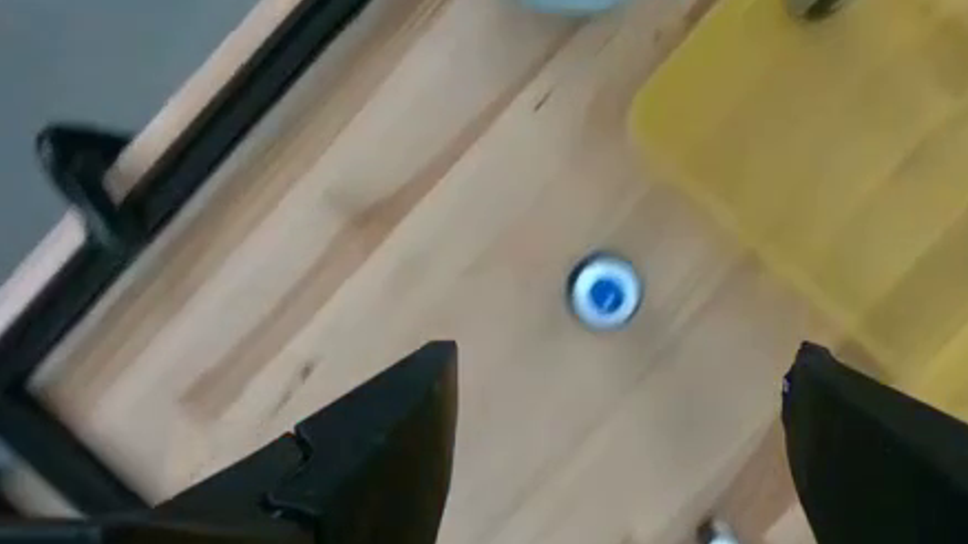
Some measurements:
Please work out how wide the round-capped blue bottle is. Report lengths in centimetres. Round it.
Around 4 cm across.

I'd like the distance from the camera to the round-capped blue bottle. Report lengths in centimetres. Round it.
39 cm from the camera.

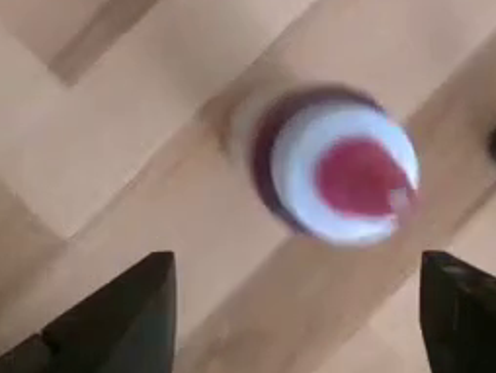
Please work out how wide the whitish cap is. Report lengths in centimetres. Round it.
Around 3 cm across.

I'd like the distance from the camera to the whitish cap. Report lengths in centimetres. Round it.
12 cm from the camera.

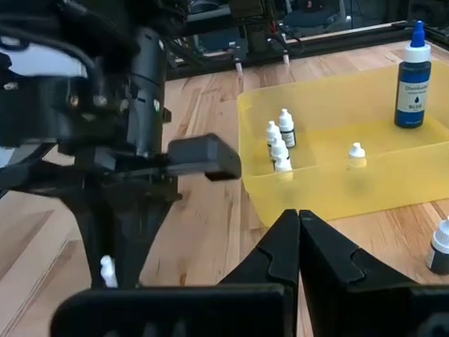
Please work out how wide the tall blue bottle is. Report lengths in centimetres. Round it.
Around 3 cm across.

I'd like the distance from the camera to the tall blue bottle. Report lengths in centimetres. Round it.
35 cm from the camera.

